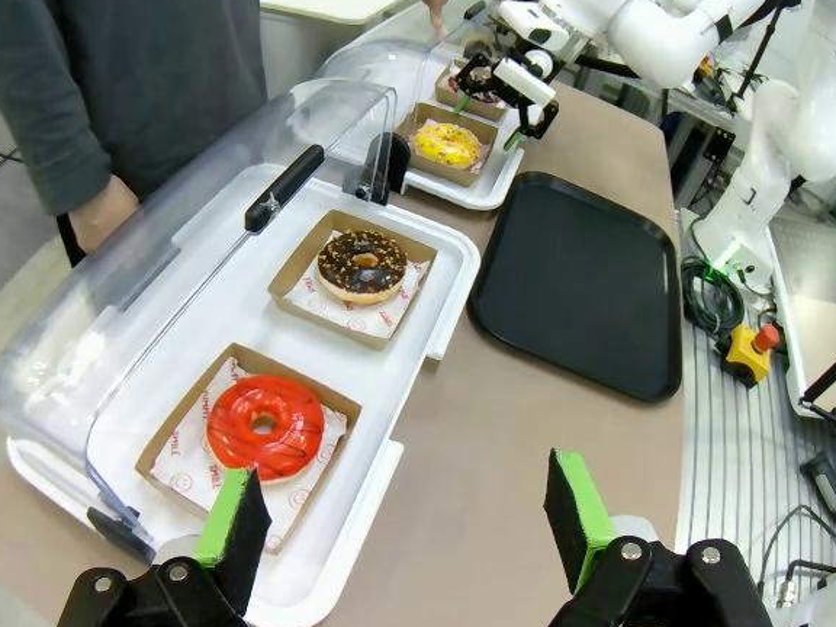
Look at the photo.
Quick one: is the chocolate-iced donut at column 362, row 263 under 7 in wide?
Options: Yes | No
Yes
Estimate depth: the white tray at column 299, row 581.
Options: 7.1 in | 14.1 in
14.1 in
